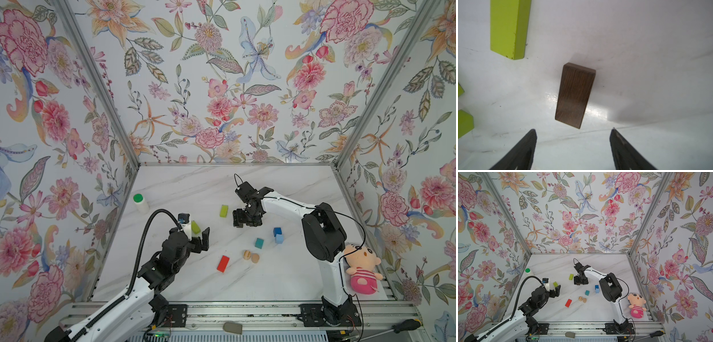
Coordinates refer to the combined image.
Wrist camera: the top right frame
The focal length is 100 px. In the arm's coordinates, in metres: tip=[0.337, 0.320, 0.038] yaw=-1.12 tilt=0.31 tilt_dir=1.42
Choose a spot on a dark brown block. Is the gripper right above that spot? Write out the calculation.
Dark brown block: at (575, 95)
Where the gripper would land: (573, 127)
Offset right in the picture ≈ 0.001 m
Offset up in the picture ≈ 0.036 m
Picture right, in the arm's axes = (cos(yaw), sin(yaw)) = (cos(-1.12), sin(-1.12)) = (0.436, -0.900)
Picture up, in the arm's axes = (-sin(yaw), cos(yaw)) = (0.900, 0.436)
Move = offset right × picture right + offset up × picture up = 0.001 × (0.436, -0.900) + 0.036 × (0.900, 0.436) = (0.033, 0.015) m
Goal = tip + move = (0.337, 0.320) + (0.033, 0.015) = (0.370, 0.335) m
Distance to move = √(0.033² + 0.015²) = 0.036 m
Lined up (within 0.02 m)? 0.036 ≥ 0.02, so no
